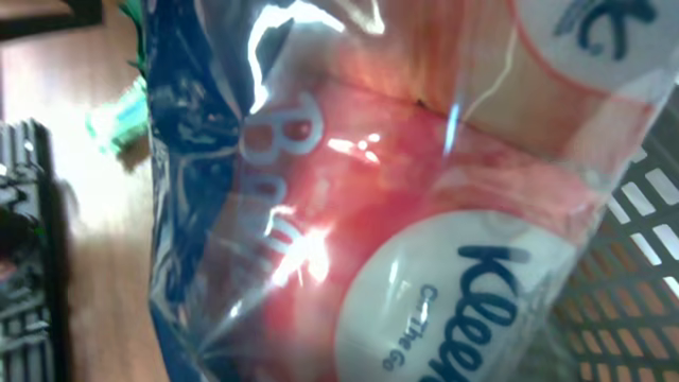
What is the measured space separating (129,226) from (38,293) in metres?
0.127

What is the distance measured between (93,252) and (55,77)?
0.347m

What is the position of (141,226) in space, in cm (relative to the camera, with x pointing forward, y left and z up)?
(48.8, 27.8, -5.2)

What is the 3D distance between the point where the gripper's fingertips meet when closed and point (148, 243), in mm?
466

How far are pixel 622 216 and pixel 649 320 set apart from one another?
0.298 feet

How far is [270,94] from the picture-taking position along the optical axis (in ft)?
0.656

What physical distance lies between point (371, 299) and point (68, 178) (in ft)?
1.845

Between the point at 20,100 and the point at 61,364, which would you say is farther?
the point at 20,100

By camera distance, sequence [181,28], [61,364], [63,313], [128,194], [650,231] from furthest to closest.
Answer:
[128,194] → [63,313] → [61,364] → [650,231] → [181,28]

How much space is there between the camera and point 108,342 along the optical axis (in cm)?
42.9

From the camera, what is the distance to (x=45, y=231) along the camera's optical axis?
1.529 feet

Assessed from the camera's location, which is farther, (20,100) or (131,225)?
(20,100)

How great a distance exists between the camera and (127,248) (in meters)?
0.476

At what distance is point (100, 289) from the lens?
1.492 feet

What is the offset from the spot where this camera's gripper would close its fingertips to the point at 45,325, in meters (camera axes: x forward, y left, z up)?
(0.323, 0.357, -0.131)

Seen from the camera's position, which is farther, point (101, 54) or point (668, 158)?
point (101, 54)

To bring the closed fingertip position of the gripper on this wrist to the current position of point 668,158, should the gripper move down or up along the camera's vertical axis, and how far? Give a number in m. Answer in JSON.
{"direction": "up", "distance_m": 0.056}

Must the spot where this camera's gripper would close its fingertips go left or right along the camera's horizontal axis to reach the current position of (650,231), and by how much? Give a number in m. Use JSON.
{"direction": "right", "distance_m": 0.244}

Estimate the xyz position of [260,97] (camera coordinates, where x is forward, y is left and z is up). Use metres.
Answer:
(0.200, 0.044, 0.054)

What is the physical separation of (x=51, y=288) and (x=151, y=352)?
16.1 centimetres

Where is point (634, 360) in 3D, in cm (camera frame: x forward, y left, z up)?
(30.6, -26.8, -15.3)

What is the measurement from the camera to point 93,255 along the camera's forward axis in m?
0.473

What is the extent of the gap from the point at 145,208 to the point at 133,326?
0.528ft

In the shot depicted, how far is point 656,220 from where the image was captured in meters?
0.256

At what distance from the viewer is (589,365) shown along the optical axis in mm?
356

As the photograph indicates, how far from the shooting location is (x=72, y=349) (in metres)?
0.426

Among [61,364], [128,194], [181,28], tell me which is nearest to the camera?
[181,28]
